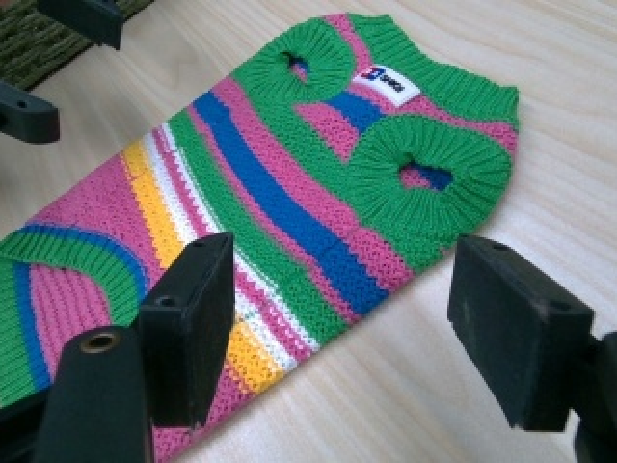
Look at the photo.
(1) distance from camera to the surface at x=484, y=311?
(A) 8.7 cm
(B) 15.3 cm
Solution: A
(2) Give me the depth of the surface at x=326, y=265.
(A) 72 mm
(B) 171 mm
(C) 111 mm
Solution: B
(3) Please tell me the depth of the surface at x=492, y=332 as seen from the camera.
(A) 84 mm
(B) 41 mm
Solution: A
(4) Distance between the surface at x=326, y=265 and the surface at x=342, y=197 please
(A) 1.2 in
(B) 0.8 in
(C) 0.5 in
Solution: A
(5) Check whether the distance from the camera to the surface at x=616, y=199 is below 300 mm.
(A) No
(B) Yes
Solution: B
